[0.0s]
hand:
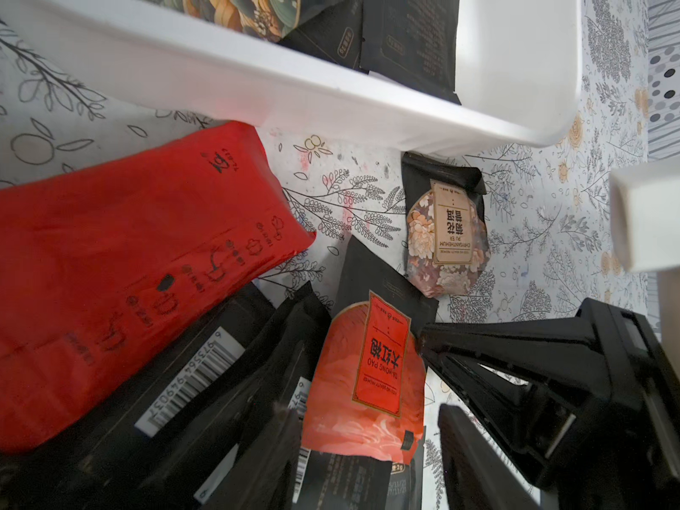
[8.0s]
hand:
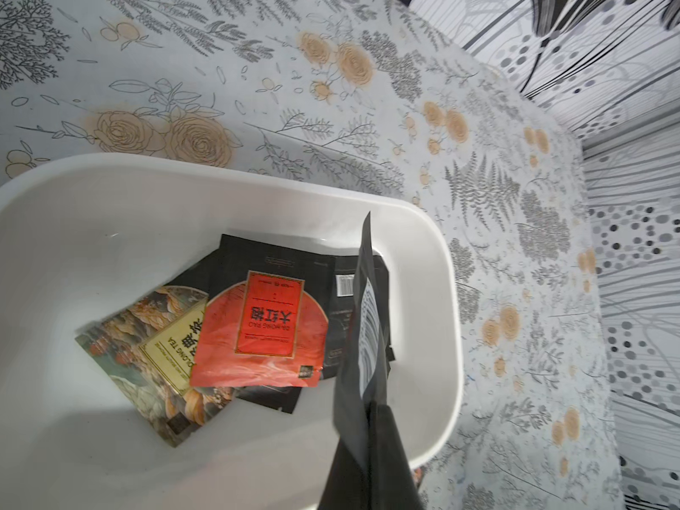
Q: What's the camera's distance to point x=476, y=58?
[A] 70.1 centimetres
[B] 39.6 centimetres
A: [B]
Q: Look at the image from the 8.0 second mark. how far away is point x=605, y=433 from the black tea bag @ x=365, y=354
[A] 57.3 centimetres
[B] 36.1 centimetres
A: [A]
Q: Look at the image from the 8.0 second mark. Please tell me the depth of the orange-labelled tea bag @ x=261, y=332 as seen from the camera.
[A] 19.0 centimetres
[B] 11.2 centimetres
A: [A]
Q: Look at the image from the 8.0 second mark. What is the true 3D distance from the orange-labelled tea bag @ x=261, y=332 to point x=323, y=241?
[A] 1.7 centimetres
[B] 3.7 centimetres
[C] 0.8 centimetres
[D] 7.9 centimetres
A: [D]
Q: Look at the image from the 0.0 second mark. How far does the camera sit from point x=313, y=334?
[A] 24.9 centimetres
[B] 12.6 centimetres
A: [B]
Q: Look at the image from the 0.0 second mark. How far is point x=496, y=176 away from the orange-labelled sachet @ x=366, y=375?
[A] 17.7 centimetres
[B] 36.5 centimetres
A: [A]
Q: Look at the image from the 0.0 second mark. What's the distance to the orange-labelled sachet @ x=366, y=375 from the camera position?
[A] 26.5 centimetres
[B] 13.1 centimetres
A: [B]
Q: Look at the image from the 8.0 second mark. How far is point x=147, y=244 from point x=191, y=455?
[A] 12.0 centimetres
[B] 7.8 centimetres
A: [A]
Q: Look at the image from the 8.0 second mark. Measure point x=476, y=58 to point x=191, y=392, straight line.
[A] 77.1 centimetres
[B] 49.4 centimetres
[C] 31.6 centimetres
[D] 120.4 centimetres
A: [B]
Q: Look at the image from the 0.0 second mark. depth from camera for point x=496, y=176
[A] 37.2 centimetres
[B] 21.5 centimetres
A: [B]
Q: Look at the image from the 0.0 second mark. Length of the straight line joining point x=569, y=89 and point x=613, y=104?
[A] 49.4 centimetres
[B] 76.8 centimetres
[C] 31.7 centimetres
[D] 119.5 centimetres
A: [C]
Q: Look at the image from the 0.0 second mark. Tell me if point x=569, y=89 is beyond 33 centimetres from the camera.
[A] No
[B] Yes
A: [A]
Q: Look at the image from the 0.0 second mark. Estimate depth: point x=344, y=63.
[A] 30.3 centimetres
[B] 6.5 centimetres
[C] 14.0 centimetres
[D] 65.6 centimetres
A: [C]
